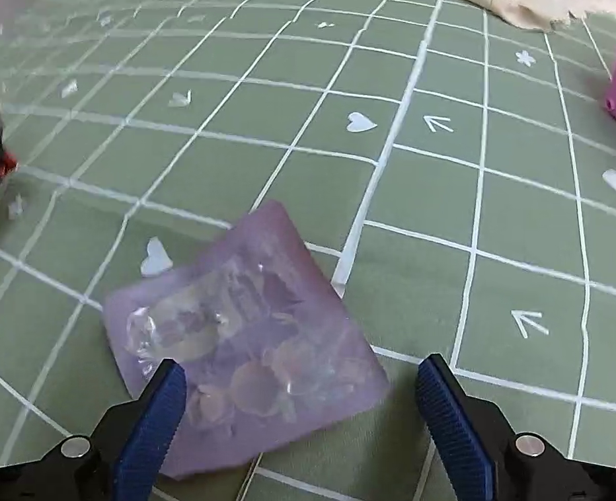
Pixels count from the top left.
| distance camera to the flat purple plastic packet at x=241, y=340 | 131 millimetres |
| depth to the surface at x=23, y=483 | 60 millimetres |
| direct distance the flat purple plastic packet at x=241, y=340–the surface at x=360, y=414 | 45 millimetres |
| depth reading for the surface at x=546, y=22 | 243 millimetres |
| the surface at x=23, y=483 / the surface at x=79, y=225 distance | 128 millimetres |
| farther item, the surface at x=173, y=275 vs the surface at x=360, y=414 | the surface at x=173, y=275 |
